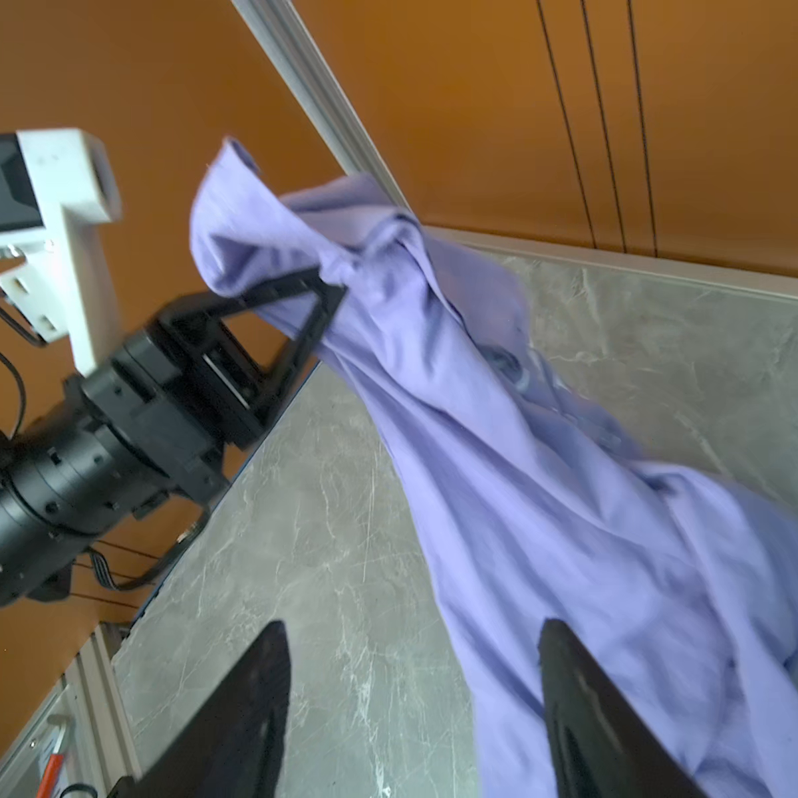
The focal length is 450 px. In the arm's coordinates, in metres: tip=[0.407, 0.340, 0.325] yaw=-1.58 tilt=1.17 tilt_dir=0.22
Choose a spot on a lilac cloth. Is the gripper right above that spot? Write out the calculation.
Lilac cloth: at (439, 306)
Going straight down, the gripper lands at: (621, 713)
Error right in the picture ≈ -0.007 m
Error up in the picture ≈ 0.139 m
Picture right, in the arm's axes = (cos(yaw), sin(yaw)) = (cos(-1.58), sin(-1.58)) = (-0.009, -1.000)
Picture up, in the arm's axes = (-sin(yaw), cos(yaw)) = (1.000, -0.009)
Move = error right · picture right + error up · picture up = -0.007 · (-0.009, -1.000) + 0.139 · (1.000, -0.009) = (0.139, 0.006) m
New position = tip + move = (0.407, 0.340) + (0.139, 0.006) = (0.546, 0.346) m
Length of the move = √(0.139² + 0.006²) = 0.139 m
Lined up (within 0.02 m)? 0.139 ≥ 0.02, so no
